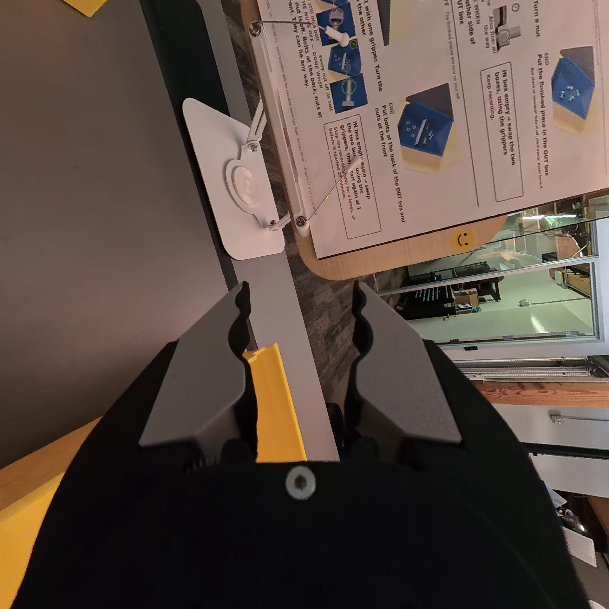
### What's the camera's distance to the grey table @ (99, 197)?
Somewhere near 24.2 cm.

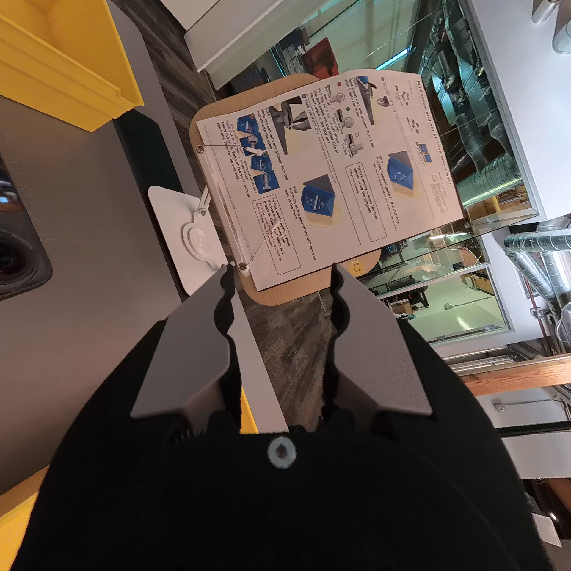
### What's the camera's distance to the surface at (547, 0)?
Somewhere near 169.2 cm.

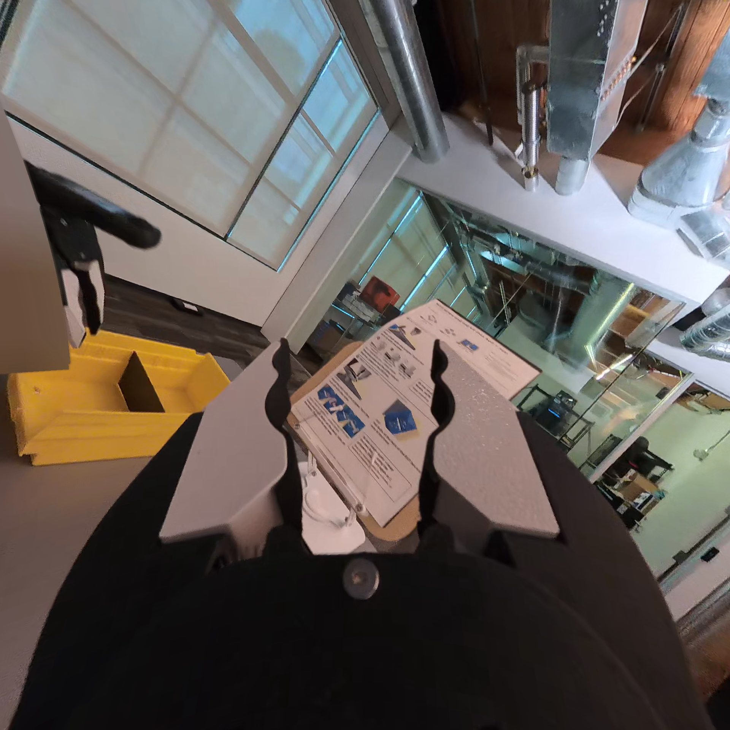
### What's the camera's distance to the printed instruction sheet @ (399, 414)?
Somewhere near 56.4 cm.

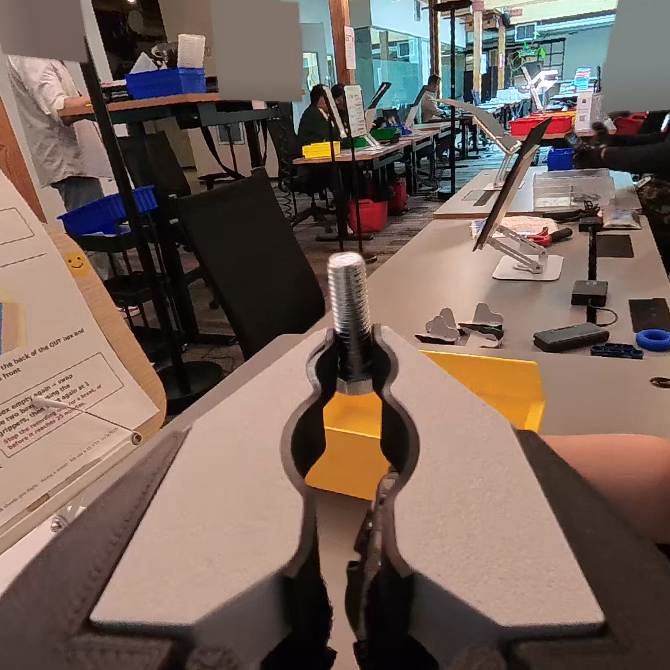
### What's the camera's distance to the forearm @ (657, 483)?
Somewhere near 43.3 cm.

